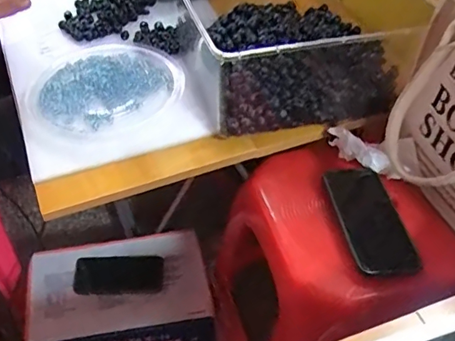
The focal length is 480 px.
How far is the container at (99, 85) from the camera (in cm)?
73.8
